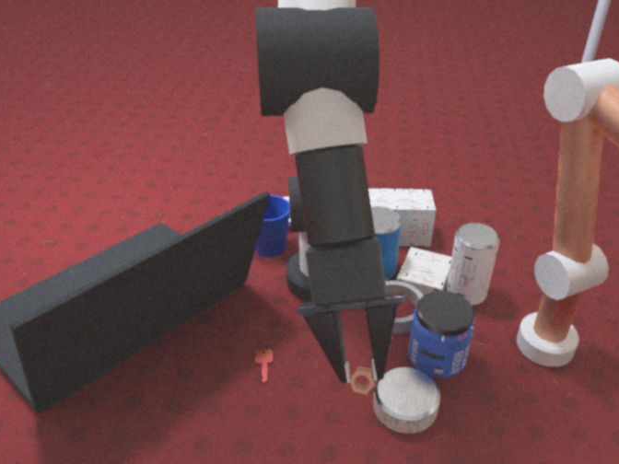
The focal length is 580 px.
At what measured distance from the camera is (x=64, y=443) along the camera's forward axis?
0.73 meters

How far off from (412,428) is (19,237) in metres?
0.77

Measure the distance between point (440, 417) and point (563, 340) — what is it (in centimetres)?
21.7

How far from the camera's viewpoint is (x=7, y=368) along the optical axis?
0.81 metres

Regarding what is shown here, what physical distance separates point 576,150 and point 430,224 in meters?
0.37

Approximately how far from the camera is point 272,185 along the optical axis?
120.7 centimetres

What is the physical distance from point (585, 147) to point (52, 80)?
4.844 ft

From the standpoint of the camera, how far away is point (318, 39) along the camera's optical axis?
42.6 centimetres

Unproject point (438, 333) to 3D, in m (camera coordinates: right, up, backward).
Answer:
(0.170, -0.134, -0.747)

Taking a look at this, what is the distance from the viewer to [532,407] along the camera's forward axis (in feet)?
2.47

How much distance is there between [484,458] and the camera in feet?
2.28

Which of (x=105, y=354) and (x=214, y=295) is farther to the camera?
(x=214, y=295)

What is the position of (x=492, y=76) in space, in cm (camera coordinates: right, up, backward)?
(55.0, 46.7, -169.7)

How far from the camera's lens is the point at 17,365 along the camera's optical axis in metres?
0.81

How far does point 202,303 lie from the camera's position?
88.9cm

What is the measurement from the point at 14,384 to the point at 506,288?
0.74 meters

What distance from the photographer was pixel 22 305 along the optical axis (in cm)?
91.1

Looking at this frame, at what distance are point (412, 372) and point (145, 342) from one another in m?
0.38

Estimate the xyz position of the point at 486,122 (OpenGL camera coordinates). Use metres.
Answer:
(0.454, 0.279, -1.446)
